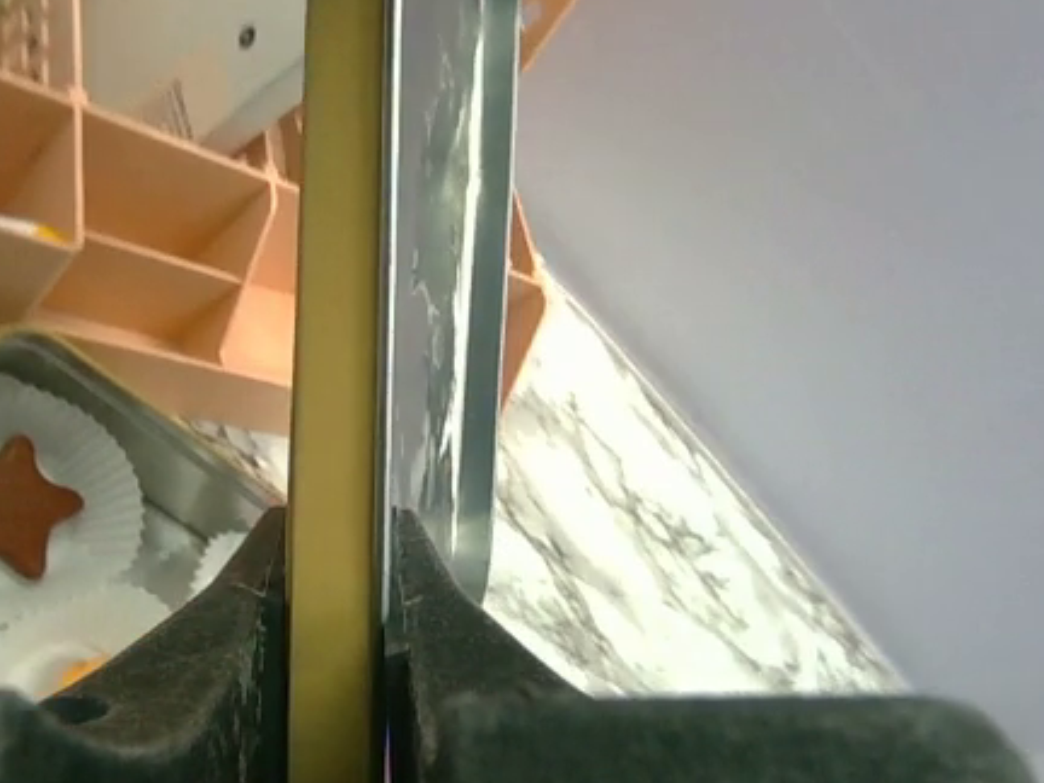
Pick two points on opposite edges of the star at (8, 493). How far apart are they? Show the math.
Physical size ≈ 4.3 cm
Opposite edges: (5, 444), (13, 569)
Size in pixels = √((13 - 5)² + (569 - 444)²) = 125 px
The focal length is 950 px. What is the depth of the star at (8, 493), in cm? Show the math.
Depth = focal length × physical size / size in pixels = 950 × 4.3 / 125 = 32.7 cm
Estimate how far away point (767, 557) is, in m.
0.70
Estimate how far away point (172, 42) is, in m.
0.38
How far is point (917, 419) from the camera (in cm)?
64.0
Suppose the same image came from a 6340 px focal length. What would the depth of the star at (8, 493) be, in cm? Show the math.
Depth = focal length × physical size / size in pixels = 6340 × 4.3 / 125 = 218.1 cm
